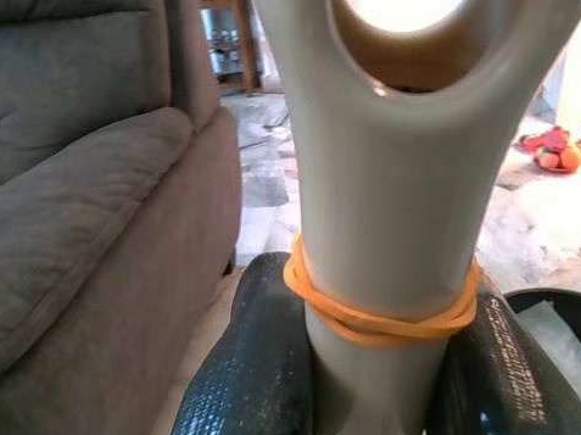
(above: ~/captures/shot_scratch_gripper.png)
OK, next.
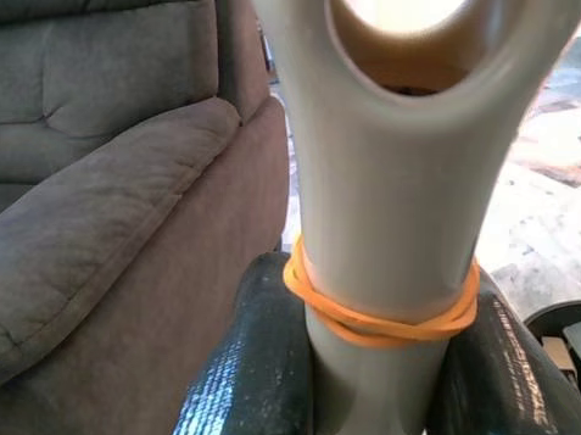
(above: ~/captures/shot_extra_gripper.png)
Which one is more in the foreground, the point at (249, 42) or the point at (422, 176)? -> the point at (422, 176)
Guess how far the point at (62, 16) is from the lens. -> roughly 96.4cm
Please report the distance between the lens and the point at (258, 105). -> roughly 112.7cm
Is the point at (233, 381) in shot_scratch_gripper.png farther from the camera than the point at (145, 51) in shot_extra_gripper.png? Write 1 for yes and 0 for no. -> 0
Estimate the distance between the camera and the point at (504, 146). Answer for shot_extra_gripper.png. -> roughly 6.2cm
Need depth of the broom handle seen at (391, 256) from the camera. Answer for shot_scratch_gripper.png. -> roughly 5.7cm
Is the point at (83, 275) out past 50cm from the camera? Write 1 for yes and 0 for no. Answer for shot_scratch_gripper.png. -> 1
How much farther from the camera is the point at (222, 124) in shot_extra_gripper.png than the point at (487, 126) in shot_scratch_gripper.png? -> 89.1cm
